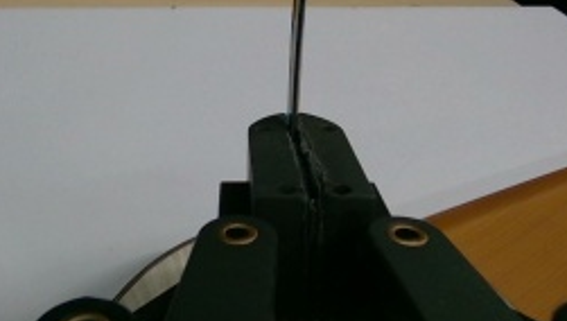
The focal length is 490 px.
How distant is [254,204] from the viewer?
8.3cm

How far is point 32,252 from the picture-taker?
206mm

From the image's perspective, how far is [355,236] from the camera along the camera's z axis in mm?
83

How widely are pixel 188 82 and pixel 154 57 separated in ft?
0.10

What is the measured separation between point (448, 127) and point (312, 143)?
308 millimetres

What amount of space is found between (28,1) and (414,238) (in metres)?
0.38

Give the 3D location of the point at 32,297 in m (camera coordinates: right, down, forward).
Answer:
(-0.101, 0.055, 0.194)

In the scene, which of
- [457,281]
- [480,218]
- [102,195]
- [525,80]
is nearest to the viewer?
[457,281]

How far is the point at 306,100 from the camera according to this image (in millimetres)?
353

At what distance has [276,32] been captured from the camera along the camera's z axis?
0.41 meters

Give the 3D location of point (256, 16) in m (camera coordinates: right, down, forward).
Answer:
(-0.024, -0.124, 0.416)

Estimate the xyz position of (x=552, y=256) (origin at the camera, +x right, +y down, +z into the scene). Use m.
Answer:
(0.161, 0.057, 0.310)

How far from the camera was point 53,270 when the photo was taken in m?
0.20

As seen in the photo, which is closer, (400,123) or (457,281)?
(457,281)

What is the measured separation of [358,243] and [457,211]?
0.775 ft

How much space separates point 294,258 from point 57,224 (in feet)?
0.56

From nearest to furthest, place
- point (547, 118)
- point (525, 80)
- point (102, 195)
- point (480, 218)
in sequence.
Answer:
point (102, 195)
point (480, 218)
point (547, 118)
point (525, 80)

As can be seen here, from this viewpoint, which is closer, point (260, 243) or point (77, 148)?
point (260, 243)

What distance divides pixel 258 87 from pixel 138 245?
0.514 ft

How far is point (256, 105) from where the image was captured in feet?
1.08

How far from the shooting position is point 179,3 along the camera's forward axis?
1.414 ft

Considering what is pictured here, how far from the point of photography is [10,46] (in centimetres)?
28.8

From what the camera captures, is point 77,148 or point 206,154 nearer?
point 77,148
